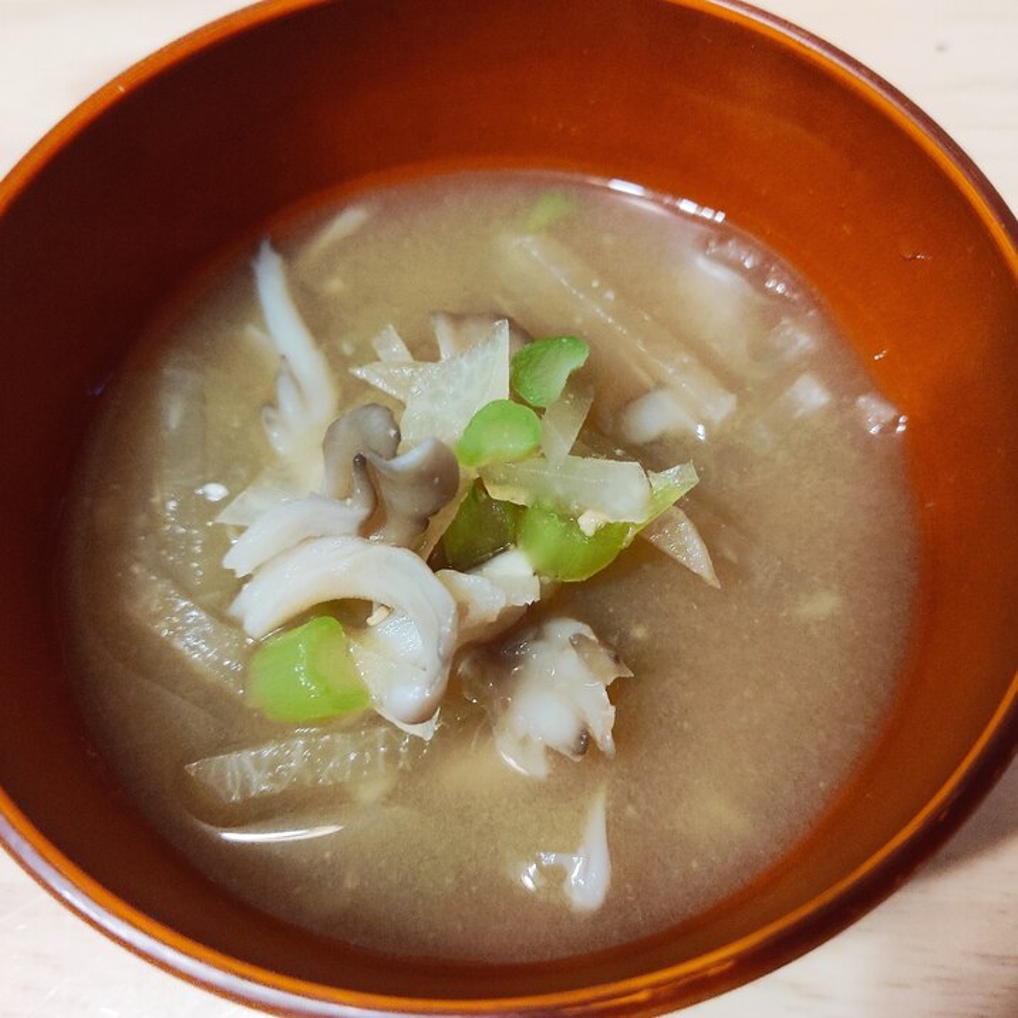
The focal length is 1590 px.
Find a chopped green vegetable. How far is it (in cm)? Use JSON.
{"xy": [306, 674], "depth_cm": 16.8}
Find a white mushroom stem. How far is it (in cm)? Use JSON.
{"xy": [370, 585], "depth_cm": 16.9}
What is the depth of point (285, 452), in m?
0.19
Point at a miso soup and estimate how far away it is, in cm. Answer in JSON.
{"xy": [494, 565], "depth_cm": 17.3}
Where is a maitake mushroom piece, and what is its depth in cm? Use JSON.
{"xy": [357, 492], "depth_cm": 17.2}
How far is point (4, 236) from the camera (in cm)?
17.6
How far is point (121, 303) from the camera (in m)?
0.20
